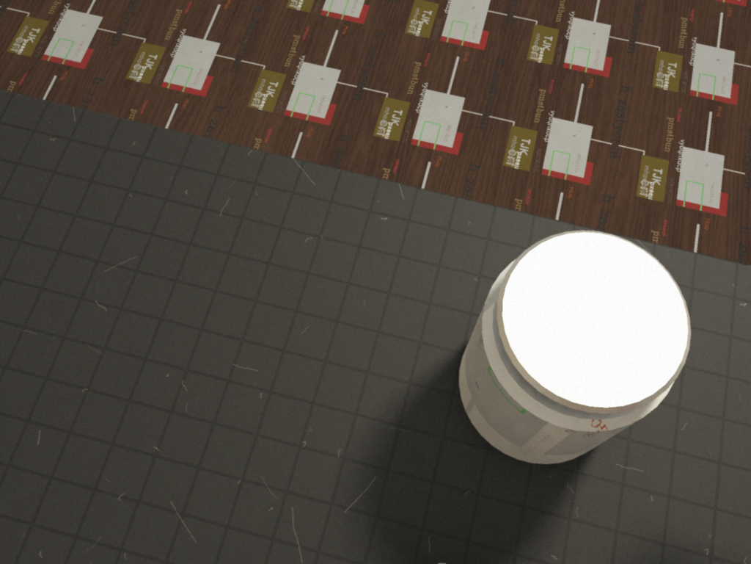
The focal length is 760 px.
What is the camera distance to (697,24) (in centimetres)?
147.4

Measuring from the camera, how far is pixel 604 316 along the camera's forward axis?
11.59 inches

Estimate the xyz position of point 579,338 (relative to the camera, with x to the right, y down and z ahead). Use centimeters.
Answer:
(7.9, 2.2, 29.1)

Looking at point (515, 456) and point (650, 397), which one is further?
point (515, 456)

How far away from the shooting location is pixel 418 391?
1.295ft

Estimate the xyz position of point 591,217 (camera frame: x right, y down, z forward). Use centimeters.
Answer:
(37.6, -11.3, 131.4)

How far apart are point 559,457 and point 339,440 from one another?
109 millimetres

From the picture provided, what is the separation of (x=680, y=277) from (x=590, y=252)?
0.469ft

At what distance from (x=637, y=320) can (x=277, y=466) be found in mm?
190

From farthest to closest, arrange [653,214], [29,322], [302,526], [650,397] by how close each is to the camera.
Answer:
[653,214], [29,322], [302,526], [650,397]

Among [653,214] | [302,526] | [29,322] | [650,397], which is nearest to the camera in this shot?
[650,397]

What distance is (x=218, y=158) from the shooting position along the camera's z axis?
1.462 ft

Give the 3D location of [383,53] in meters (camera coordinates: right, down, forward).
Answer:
(0.015, -0.435, 1.440)

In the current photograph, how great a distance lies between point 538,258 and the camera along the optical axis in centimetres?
30.3

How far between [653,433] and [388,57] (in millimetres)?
1170

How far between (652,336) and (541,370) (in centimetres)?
4.6

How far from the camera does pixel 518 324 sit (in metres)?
0.293

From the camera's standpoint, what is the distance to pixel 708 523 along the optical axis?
0.371 meters

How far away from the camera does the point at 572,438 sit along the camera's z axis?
0.313 m

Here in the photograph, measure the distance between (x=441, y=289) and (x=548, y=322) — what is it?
0.417ft

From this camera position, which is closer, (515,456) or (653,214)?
(515,456)

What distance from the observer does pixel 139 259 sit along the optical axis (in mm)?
421
